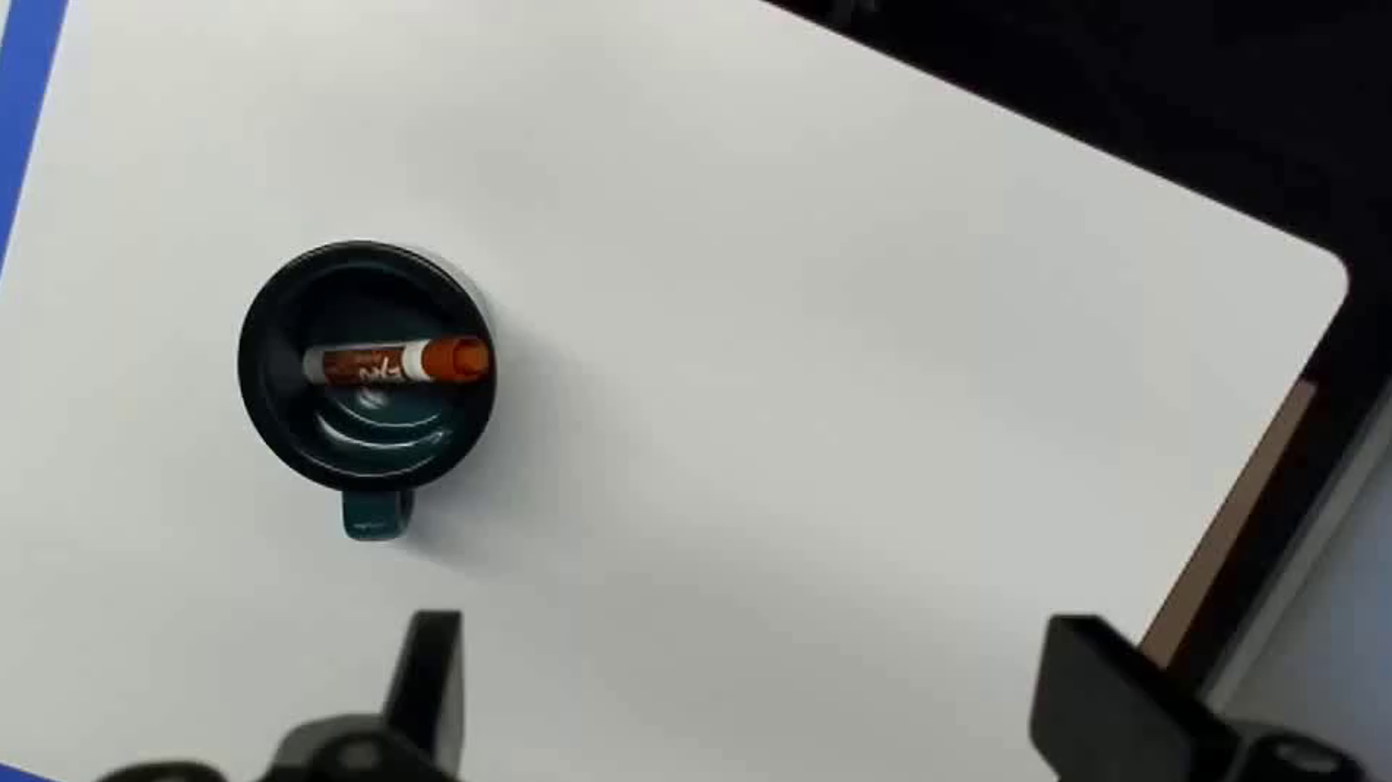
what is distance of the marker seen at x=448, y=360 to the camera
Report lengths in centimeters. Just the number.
41.6
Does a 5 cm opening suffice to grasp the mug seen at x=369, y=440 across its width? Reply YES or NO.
NO
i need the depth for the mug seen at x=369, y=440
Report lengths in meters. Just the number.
0.497
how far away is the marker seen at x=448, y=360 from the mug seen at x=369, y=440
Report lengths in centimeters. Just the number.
9.5
